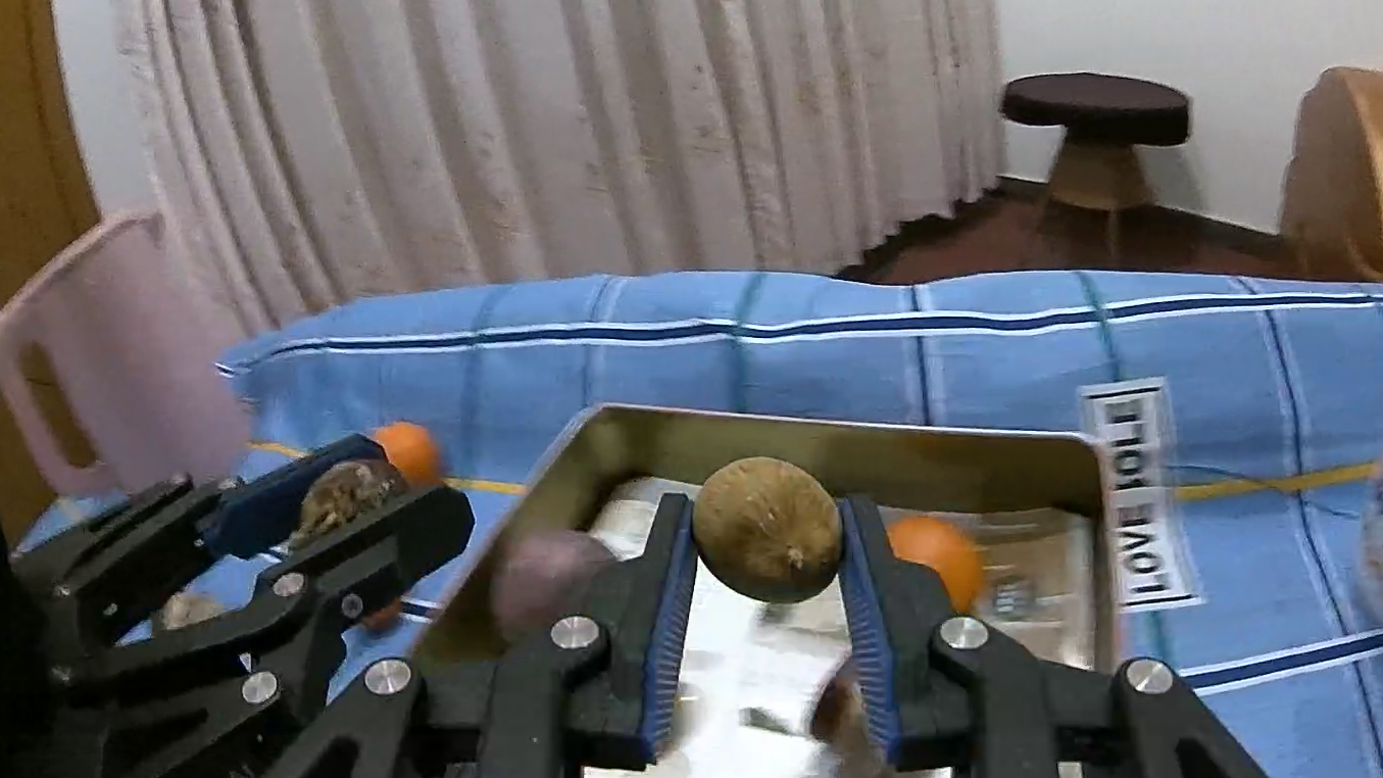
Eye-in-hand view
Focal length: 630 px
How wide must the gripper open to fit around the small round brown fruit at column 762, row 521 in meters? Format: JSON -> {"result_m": 0.026}
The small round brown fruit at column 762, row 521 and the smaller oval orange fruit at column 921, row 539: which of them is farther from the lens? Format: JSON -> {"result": "smaller oval orange fruit"}
